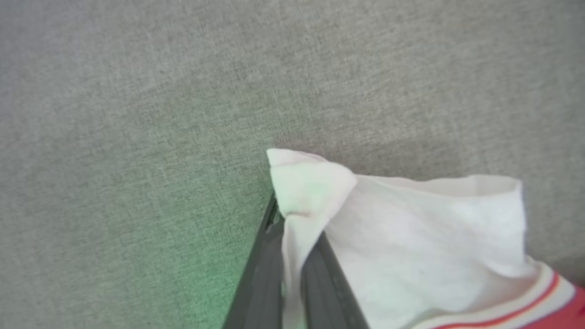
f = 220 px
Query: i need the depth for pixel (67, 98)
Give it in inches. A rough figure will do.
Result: 5 in
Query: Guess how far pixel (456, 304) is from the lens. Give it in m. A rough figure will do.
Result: 0.10 m
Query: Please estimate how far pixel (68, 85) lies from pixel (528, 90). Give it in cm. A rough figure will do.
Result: 23 cm
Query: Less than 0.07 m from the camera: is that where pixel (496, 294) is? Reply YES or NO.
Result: NO
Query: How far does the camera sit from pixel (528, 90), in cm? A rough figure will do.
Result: 10 cm
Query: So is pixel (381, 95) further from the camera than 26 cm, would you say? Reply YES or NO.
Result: NO
